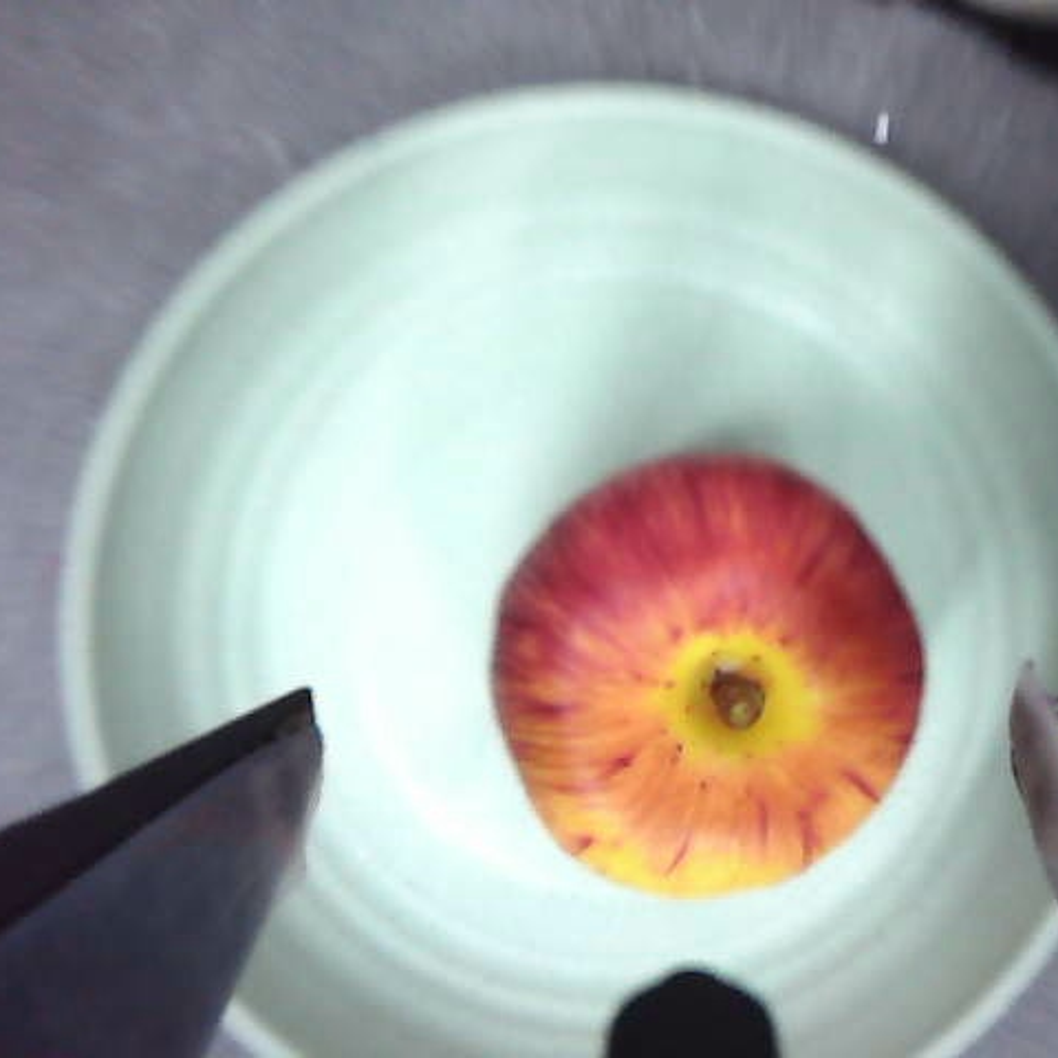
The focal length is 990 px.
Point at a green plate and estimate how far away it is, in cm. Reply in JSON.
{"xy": [395, 397], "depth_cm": 20.9}
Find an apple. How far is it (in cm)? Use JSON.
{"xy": [713, 673], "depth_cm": 14.5}
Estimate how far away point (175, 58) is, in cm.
21.7
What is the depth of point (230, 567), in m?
0.204
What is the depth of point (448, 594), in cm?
21.1
